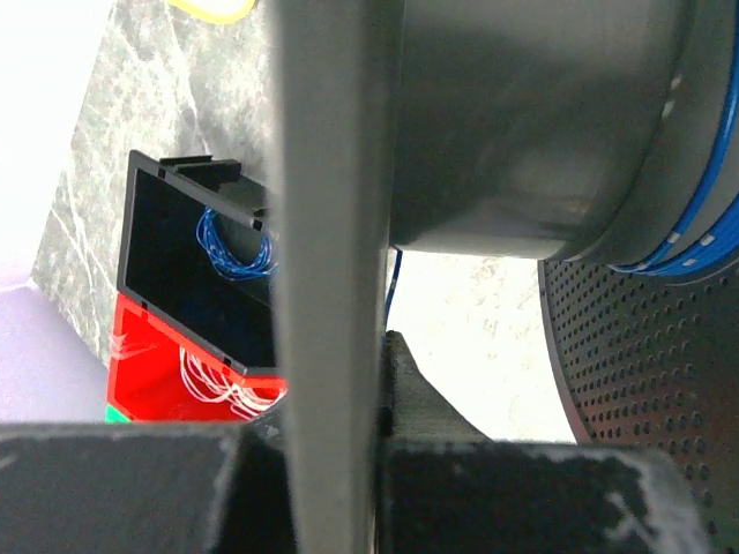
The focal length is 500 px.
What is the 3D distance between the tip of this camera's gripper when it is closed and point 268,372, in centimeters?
24.5

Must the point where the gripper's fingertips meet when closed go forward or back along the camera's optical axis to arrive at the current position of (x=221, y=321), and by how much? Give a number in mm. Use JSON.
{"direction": "forward", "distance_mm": 261}

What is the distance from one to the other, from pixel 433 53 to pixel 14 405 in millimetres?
639

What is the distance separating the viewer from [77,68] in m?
0.479

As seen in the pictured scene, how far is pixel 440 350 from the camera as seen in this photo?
14.78 inches

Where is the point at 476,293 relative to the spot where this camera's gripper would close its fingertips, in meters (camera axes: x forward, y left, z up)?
(0.200, -0.073, 0.007)

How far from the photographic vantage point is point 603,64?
67mm

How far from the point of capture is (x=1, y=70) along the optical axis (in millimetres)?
435

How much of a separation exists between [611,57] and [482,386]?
0.323 metres

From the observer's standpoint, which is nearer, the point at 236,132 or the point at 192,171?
the point at 192,171

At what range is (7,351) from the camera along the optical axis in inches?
23.01

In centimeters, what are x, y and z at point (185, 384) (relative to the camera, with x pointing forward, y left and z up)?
(49.1, 17.7, -10.5)

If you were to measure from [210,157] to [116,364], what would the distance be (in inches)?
7.94

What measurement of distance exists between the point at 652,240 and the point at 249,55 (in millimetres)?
376

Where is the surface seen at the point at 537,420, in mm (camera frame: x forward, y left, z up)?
(351, -121, -103)

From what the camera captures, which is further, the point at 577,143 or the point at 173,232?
the point at 173,232

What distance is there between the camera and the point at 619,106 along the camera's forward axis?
0.069m

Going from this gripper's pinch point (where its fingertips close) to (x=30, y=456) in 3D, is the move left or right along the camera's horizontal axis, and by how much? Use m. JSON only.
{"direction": "left", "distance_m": 0.025}

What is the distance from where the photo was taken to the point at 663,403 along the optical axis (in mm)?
102

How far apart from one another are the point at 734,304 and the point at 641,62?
0.150 ft

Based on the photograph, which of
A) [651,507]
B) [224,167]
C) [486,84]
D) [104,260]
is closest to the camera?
[651,507]

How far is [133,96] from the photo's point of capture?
46.5 cm

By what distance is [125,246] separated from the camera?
399 mm

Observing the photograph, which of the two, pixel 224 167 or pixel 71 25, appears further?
pixel 71 25

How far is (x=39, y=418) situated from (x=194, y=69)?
0.407m

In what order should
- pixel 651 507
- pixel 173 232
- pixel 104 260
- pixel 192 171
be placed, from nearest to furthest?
pixel 651 507 → pixel 192 171 → pixel 173 232 → pixel 104 260

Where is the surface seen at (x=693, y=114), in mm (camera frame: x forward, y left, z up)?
(71, -48, 24)
